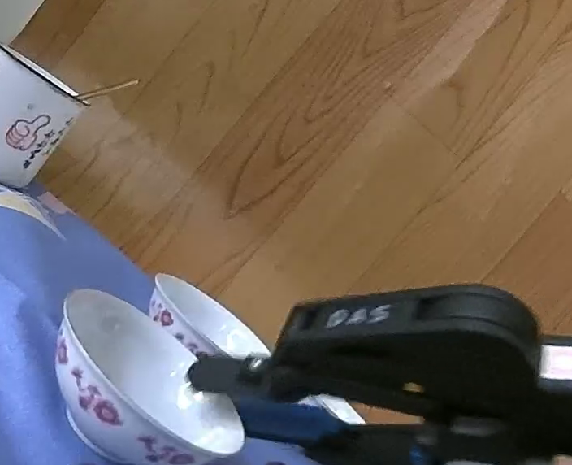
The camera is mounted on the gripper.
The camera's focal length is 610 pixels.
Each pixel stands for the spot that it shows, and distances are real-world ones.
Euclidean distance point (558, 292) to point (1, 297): 49.5 cm.
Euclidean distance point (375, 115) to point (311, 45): 8.5 cm.
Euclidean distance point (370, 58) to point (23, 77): 30.1 cm.
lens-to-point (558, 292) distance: 54.7 cm.
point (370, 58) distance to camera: 53.8 cm.
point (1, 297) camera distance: 24.6 cm.
